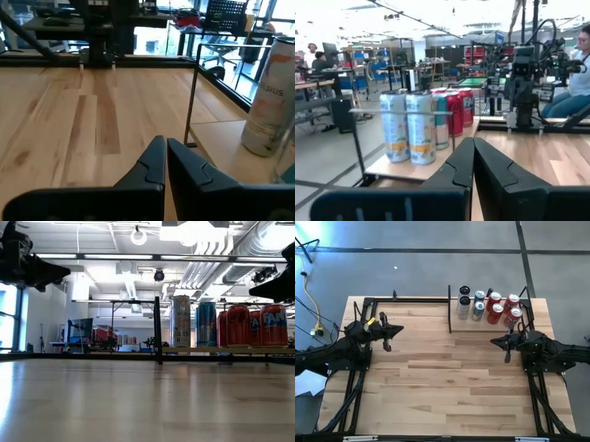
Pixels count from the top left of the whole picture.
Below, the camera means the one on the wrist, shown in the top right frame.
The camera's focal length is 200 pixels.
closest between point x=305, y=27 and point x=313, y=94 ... Point x=313, y=94.
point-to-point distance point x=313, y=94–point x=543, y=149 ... 405.7 cm.
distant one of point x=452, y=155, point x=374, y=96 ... Point x=374, y=96.
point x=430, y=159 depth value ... 43.9 cm.
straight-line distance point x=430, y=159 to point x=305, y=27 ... 522.4 cm.
